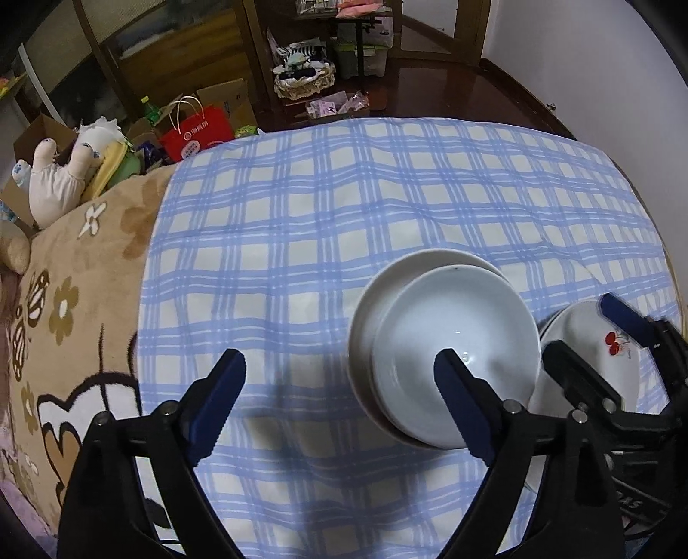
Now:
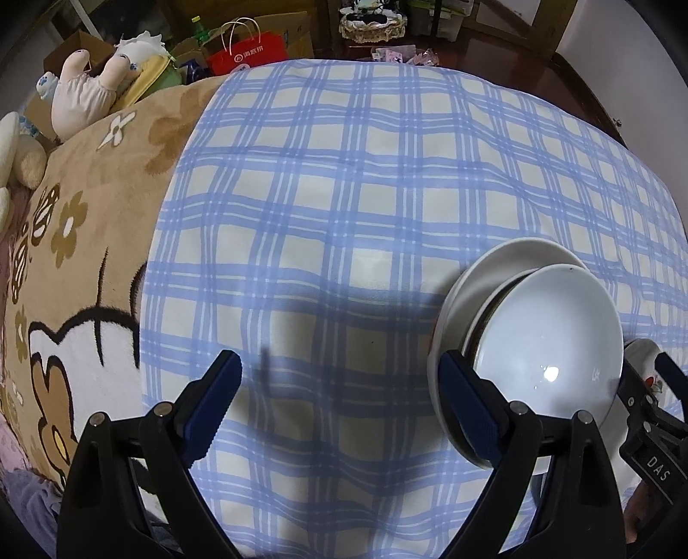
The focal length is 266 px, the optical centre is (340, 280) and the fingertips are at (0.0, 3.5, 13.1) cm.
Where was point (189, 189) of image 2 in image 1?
[161, 269]
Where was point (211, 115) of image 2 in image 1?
[169, 204]
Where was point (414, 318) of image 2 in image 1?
[342, 339]
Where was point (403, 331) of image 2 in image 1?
[335, 351]
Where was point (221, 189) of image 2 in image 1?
[185, 266]
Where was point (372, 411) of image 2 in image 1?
[318, 417]
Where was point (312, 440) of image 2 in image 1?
[282, 448]
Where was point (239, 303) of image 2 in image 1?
[210, 350]
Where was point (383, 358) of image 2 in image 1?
[322, 375]
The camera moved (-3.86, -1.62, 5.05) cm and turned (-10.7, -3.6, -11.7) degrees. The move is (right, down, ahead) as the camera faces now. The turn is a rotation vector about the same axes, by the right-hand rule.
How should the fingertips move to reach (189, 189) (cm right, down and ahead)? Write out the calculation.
Match in image 1: (161, 269)
Lens distortion: too large to triangulate
Estimated depth ≈ 19.3 cm
Right of the camera ≈ -13.1 cm
Down from the camera ≈ -7.9 cm
From the fingertips = (right, down, depth) − fingertips = (-13.1, -7.9, 19.3) − (0.0, 3.5, 13.1) = (-13.1, -11.4, 6.2) cm
If I closed now, would that point be between the fingertips? no
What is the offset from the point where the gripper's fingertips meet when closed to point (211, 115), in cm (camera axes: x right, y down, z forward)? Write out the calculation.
Match in image 1: (169, 204)
Lens distortion: too large to triangulate
Estimated depth ≈ 21.7 cm
Right of the camera ≈ -13.7 cm
Down from the camera ≈ -17.5 cm
From the fingertips = (right, down, depth) − fingertips = (-13.7, -17.5, 21.7) − (0.0, 3.5, 13.1) = (-13.7, -21.0, 8.6) cm
If I closed now, would that point be between the fingertips? no
